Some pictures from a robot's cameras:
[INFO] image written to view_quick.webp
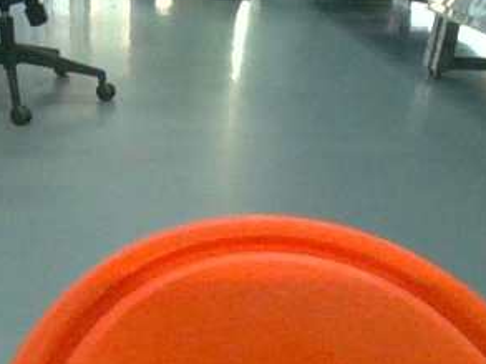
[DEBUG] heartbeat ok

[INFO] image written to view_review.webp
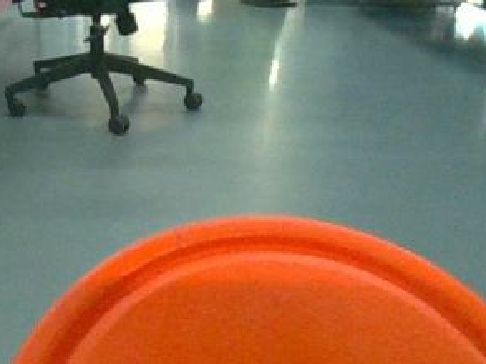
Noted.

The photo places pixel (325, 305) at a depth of 6.6 centimetres.
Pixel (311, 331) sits 6.5 centimetres from the camera.
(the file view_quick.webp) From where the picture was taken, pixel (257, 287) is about 6.6 centimetres away.
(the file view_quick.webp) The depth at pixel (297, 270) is 6.7 centimetres.
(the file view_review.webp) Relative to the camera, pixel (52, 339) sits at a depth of 6.3 centimetres.
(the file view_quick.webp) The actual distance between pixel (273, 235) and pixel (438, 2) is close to 261.2 centimetres.
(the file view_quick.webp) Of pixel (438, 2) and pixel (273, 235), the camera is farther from pixel (438, 2).
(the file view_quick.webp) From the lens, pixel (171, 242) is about 6.9 centimetres away.
